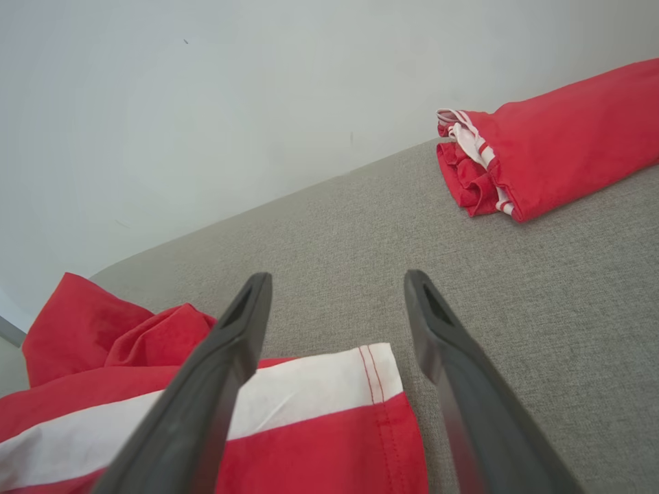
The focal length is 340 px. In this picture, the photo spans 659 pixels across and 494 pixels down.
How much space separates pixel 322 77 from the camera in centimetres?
52.2

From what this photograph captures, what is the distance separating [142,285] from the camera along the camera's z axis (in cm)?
43.7

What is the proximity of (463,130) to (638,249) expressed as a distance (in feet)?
0.548

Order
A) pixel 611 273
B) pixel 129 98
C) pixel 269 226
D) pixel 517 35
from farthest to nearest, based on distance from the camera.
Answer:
pixel 129 98, pixel 517 35, pixel 269 226, pixel 611 273

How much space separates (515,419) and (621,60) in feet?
2.030

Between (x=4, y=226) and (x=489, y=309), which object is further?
(x=4, y=226)

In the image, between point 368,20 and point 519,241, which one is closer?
point 519,241

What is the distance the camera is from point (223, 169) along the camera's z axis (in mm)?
643

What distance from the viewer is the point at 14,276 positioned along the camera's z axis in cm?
92.8

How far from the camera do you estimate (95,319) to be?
24.3 centimetres

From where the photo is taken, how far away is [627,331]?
0.150m

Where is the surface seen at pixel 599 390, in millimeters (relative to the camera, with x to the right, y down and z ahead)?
(121, 64, 140)

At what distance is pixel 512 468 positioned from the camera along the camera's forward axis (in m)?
0.053

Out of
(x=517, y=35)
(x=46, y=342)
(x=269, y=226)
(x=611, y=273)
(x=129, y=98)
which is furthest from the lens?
(x=129, y=98)

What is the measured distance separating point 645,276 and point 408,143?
0.443 m

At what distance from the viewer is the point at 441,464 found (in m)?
0.150

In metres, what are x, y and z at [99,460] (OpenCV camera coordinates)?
(-0.116, 0.108, 0.172)

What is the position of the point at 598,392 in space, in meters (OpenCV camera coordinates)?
(0.120, 0.065, 0.140)

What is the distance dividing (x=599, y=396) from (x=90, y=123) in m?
0.797

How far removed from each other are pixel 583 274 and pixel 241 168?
573 millimetres

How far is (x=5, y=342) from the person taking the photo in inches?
37.20

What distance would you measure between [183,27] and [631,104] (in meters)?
0.572

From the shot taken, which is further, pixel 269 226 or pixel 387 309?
pixel 269 226
